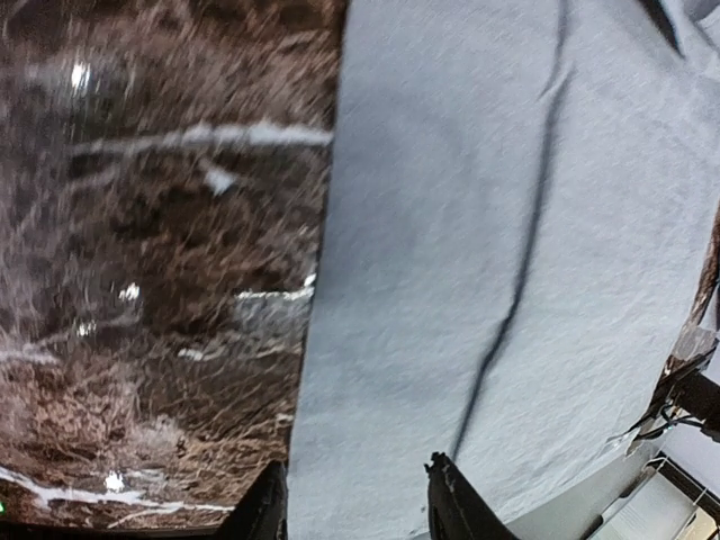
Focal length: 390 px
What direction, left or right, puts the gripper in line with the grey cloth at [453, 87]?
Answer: Right.
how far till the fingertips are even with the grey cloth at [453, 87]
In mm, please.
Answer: Roughly 77 millimetres.
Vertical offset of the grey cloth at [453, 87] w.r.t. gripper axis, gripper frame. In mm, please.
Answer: Up by 97 millimetres.
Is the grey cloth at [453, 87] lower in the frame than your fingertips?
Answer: No.
